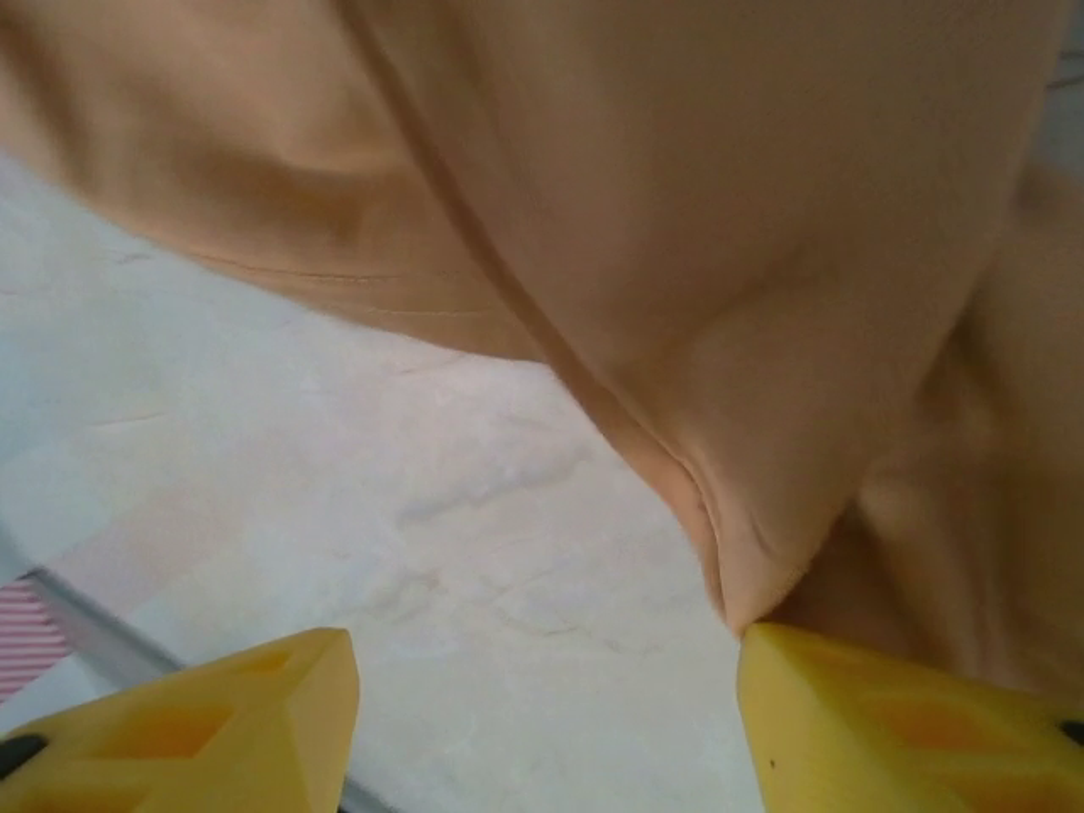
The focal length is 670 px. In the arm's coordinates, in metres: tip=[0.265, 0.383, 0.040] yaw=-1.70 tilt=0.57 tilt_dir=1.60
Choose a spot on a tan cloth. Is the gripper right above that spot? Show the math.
Tan cloth: at (766, 224)
Where the gripper would land: (636, 535)
Error right in the image ≈ 0.015 m
Error up in the image ≈ 0.056 m
Image right, in the arm's axes = (cos(yaw), sin(yaw)) = (cos(-1.70), sin(-1.70)) = (-0.129, -0.992)
Image up, in the arm's axes = (-sin(yaw), cos(yaw)) = (0.992, -0.129)
Move = error right · image right + error up · image up = 0.015 · (-0.129, -0.992) + 0.056 · (0.992, -0.129) = (0.054, -0.022) m
Goal = tip + move = (0.265, 0.383) + (0.054, -0.022) = (0.319, 0.361) m
Length of the move = √(0.054² + (-0.022)²) = 0.058 m
Lined up (within 0.02 m)? 0.058 ≥ 0.02, so no
